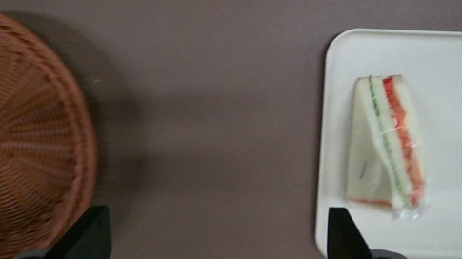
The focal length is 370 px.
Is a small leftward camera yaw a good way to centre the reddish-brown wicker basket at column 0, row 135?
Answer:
Yes.
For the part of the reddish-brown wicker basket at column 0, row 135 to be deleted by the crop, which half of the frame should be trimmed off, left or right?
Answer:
Left.
